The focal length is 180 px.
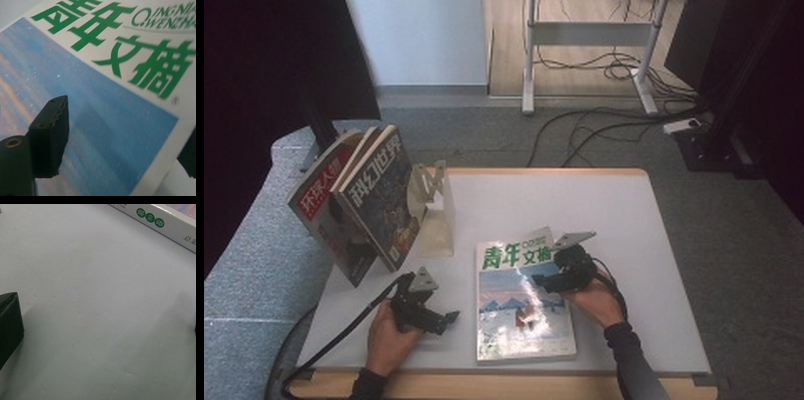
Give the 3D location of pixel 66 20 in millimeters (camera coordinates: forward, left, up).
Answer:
(162, 29, 71)

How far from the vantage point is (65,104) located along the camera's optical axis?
88 mm

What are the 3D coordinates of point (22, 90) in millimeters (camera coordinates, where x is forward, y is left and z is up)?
(138, 58, 6)

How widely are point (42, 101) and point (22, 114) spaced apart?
23 millimetres

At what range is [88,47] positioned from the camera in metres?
0.131

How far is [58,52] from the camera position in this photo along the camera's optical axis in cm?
14.6

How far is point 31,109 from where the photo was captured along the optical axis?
0.381 ft

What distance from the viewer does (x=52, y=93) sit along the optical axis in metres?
0.111

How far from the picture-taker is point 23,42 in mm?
161

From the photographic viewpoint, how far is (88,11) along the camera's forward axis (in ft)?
0.535

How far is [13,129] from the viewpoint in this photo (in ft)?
0.339

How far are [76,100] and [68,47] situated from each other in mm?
61

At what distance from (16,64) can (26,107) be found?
0.146ft

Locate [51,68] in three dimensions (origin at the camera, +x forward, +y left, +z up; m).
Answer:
(0.132, 0.035, 0.021)

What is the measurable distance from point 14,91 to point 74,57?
55mm

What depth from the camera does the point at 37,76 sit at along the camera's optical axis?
0.460 feet

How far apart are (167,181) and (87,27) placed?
130 mm

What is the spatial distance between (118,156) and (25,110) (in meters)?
0.070
